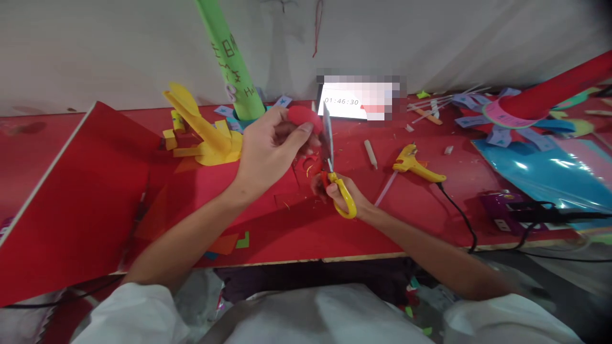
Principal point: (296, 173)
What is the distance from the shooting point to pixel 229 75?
264 millimetres

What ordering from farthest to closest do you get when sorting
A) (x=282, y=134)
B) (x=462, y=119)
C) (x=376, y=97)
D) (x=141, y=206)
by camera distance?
(x=376, y=97)
(x=462, y=119)
(x=141, y=206)
(x=282, y=134)

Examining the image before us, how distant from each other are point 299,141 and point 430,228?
366 mm

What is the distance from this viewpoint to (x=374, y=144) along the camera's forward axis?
1.328ft

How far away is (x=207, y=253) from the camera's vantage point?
295 mm

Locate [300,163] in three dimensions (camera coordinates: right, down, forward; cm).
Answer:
(1.0, -3.3, 37.5)

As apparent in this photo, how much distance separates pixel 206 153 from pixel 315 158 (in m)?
0.281

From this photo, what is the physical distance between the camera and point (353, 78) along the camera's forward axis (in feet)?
1.228

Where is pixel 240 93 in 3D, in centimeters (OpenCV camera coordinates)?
(-11.0, -20.8, 29.8)

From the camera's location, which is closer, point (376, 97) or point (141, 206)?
point (141, 206)

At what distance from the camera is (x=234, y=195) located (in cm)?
17.3

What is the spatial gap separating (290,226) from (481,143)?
58.0 centimetres

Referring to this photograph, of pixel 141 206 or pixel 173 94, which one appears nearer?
pixel 173 94

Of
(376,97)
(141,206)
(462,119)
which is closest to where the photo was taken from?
(141,206)

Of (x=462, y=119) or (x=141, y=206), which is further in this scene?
(x=462, y=119)

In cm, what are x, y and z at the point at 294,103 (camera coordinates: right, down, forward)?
(-0.7, -28.4, 46.2)

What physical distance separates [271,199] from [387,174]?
0.286m

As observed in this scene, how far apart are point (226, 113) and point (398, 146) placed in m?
0.505

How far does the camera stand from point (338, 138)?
0.414 m

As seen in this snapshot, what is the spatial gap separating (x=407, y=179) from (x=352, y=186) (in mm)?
195

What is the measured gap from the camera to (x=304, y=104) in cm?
46.0

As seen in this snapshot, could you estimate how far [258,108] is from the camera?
353 millimetres

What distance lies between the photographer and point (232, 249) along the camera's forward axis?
296 millimetres
